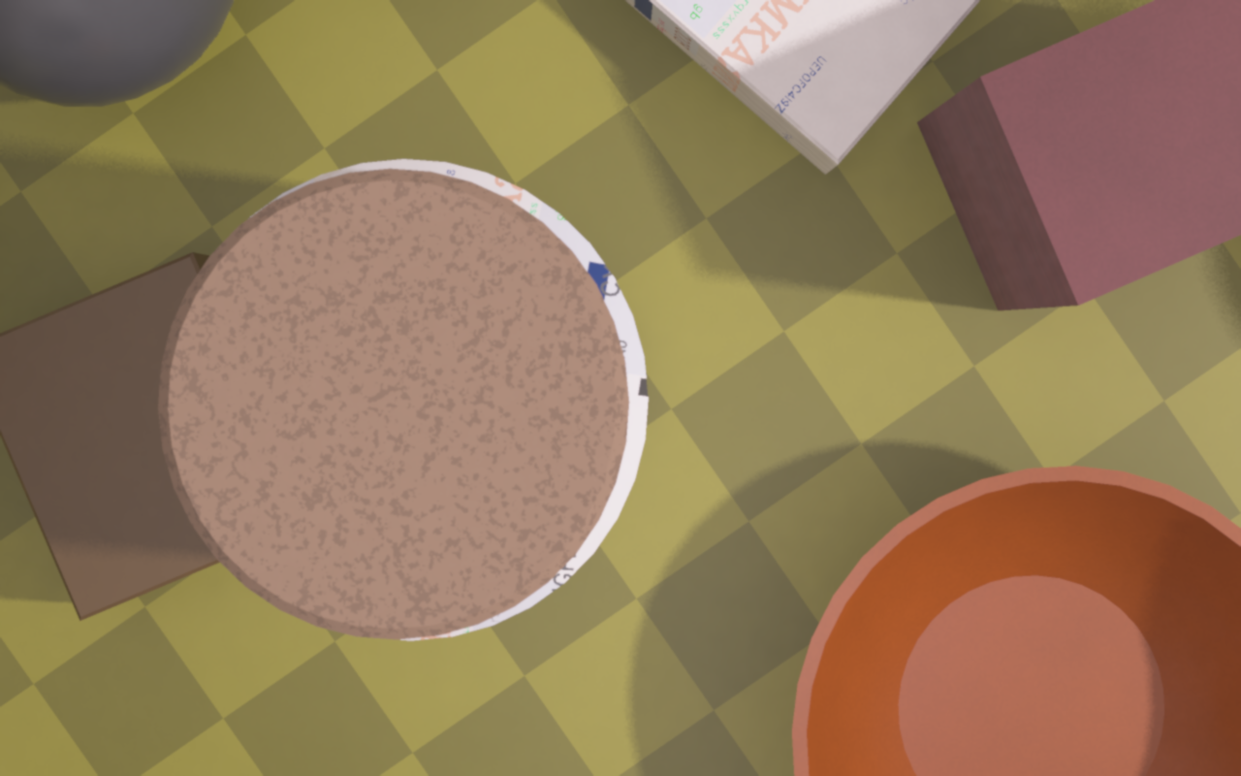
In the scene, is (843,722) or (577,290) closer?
(577,290)

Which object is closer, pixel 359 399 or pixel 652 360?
pixel 359 399

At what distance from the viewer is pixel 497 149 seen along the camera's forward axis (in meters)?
0.409

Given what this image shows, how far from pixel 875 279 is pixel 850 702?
0.094 metres

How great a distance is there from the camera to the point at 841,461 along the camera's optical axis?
0.411 meters

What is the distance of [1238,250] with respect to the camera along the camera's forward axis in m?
0.409

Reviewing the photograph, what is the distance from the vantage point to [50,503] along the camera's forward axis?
1.268 feet

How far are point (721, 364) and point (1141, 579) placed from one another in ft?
0.340

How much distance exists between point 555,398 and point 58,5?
139 mm

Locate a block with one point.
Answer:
(1098, 154)

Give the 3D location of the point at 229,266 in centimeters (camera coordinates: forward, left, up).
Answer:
(27.9, 6.0, 1.9)

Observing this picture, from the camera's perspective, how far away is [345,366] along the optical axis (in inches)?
10.99

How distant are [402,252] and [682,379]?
141 millimetres

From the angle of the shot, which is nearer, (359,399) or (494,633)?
(359,399)

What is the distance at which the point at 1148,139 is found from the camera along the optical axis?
33.7cm

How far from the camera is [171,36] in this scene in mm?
362

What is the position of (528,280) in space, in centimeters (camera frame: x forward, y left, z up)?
(27.9, 1.4, 1.6)

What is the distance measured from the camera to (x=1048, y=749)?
408mm
